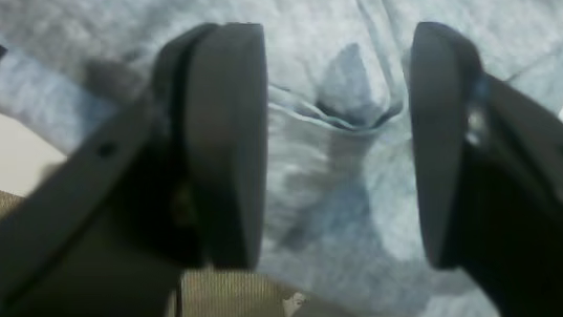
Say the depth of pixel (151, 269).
9.0 cm
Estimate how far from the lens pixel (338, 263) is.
20.2 cm
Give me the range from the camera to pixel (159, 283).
9.3 cm
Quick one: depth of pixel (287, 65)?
18.6 cm
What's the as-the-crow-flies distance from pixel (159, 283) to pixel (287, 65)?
10.8 cm
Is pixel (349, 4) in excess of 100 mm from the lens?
yes
